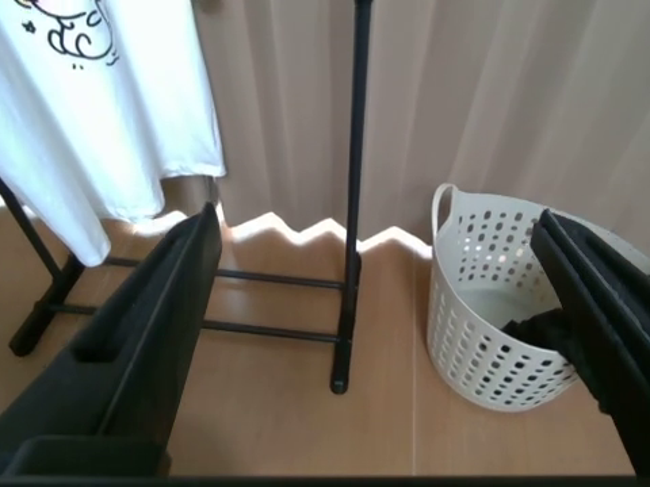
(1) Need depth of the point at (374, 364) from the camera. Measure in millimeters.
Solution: About 1042 mm.
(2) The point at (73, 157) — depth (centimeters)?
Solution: About 78 cm.
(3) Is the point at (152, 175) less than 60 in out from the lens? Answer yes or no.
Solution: Yes.
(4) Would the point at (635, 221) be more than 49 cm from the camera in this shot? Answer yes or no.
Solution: Yes.
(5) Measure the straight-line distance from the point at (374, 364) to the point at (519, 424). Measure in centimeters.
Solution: About 35 cm.
